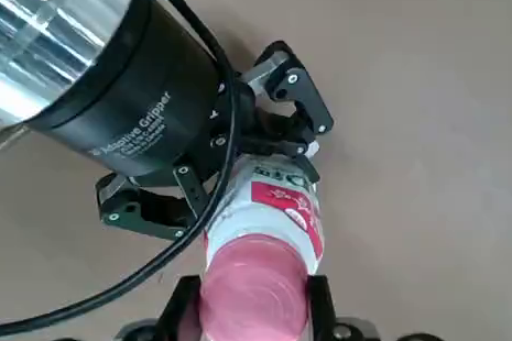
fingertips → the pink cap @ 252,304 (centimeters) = 1.3
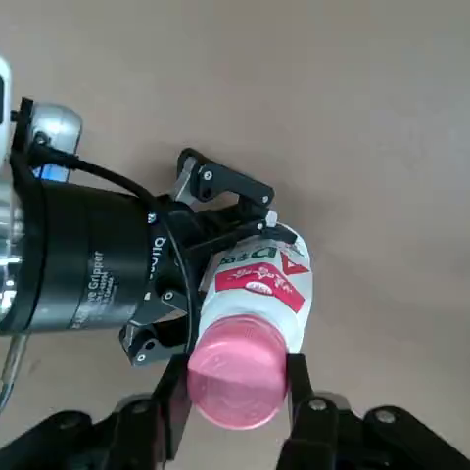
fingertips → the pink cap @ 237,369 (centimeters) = 1.9
